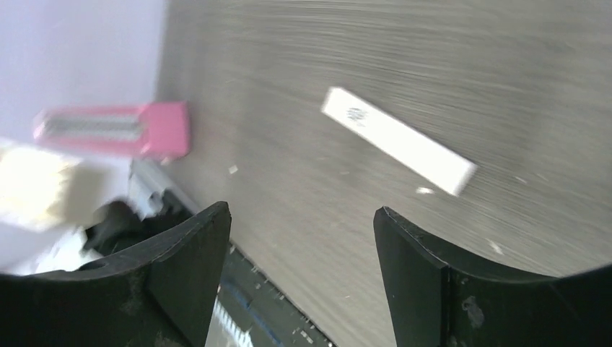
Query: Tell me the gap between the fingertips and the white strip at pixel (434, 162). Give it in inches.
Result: 5.8in.
